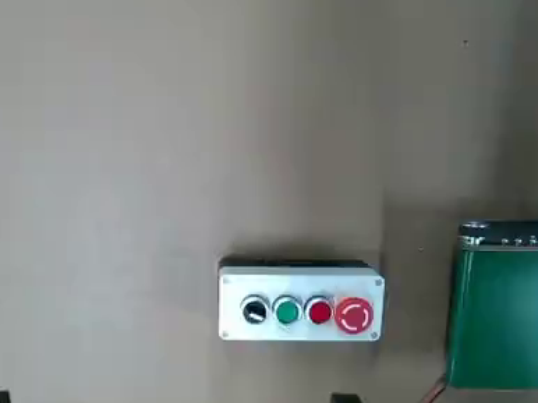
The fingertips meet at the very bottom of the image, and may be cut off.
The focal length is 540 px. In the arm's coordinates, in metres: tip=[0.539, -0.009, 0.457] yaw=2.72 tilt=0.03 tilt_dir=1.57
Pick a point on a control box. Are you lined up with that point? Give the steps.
Control box: at (300, 299)
Going straight down, the gripper lands at: (197, 208)
Error right in the image: about 0.106 m
Error up in the image: about -0.086 m
Image right, in the arm's axes = (cos(yaw), sin(yaw)) = (cos(2.72), sin(2.72)) = (-0.912, 0.409)
Image up, in the arm's axes = (-sin(yaw), cos(yaw)) = (-0.409, -0.912)
Move = error right * image right + error up * image up = 0.106 * (-0.912, 0.409) + (-0.086) * (-0.409, -0.912) = (-0.061, 0.122) m
Goal = tip + move = (0.539, -0.009) + (-0.061, 0.122) = (0.478, 0.113) m
Distance to move = sqrt((-0.061)^2 + 0.122^2) = 0.136 m
Lined up (within 0.02 m)? 0.136 >= 0.02, so no
